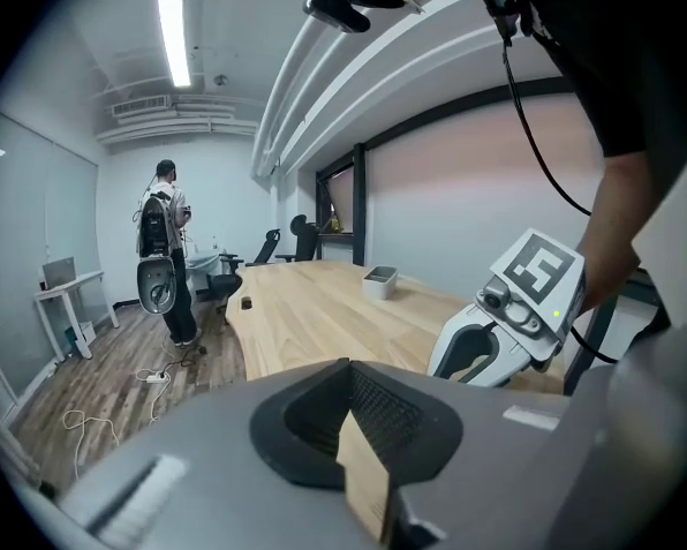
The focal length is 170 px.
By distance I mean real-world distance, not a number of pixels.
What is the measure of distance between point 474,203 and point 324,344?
1054 mm

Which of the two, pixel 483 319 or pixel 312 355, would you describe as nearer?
pixel 483 319

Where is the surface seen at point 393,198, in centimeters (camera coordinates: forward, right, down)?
(130.2, 40.1, -61.4)

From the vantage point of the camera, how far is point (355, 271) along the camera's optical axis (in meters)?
0.987

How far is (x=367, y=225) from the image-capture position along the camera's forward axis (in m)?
1.613

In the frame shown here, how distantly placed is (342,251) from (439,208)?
121.1 centimetres

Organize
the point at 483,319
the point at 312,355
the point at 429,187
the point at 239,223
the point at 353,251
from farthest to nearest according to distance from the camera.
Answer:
the point at 239,223 → the point at 353,251 → the point at 429,187 → the point at 312,355 → the point at 483,319

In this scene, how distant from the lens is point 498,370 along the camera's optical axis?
4.54 inches

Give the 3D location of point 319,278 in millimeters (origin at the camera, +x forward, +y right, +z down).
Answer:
(829, -114, 17)

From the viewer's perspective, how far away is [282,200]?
2650mm

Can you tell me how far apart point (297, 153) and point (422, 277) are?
83.16 inches

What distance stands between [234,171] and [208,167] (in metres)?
0.459

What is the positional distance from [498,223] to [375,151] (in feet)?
3.895

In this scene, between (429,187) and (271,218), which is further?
(271,218)

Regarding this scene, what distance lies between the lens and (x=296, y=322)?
1.380ft

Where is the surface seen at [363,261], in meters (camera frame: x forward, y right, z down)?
(1.678, 0.196, -0.136)

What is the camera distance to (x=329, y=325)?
0.407 meters

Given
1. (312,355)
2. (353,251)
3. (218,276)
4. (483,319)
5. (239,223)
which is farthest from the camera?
(239,223)

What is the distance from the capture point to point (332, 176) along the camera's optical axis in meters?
2.018

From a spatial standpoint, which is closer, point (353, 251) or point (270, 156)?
point (353, 251)

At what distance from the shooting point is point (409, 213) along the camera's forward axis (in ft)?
3.917

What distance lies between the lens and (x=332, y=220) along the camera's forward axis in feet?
7.587

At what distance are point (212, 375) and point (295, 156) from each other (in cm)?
255.2
